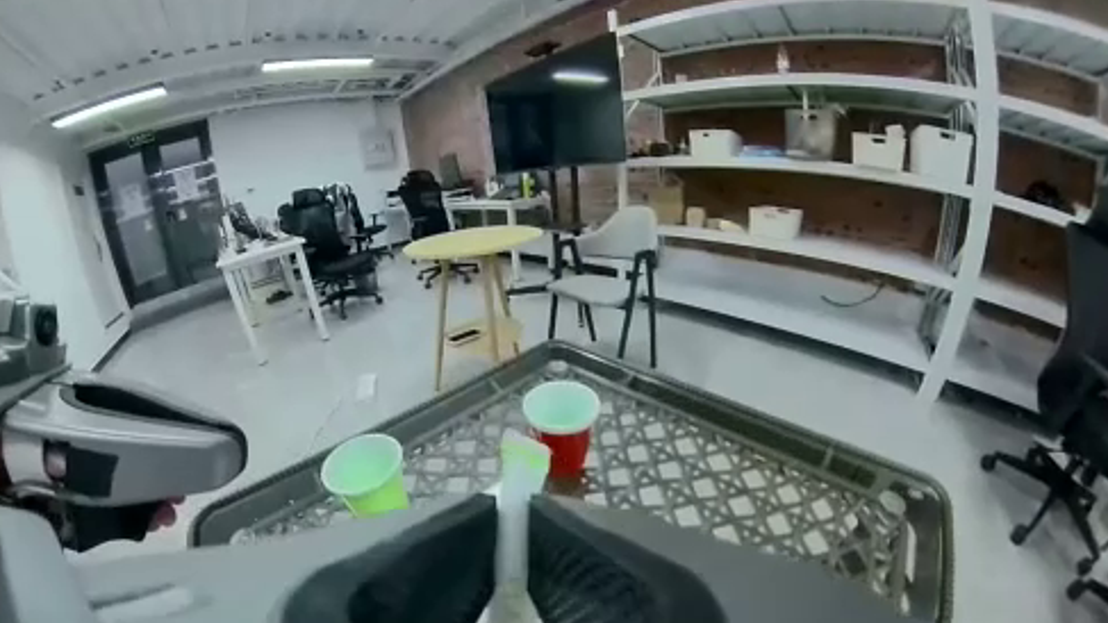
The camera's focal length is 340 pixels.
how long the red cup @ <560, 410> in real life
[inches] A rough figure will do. Approx. 4 inches
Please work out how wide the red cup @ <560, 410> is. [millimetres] Approx. 54 millimetres
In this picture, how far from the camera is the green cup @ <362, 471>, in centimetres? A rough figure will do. Approx. 31 centimetres
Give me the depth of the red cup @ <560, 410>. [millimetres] Approx. 341 millimetres
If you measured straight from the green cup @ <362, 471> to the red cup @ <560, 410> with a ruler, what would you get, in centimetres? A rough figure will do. Approx. 21 centimetres
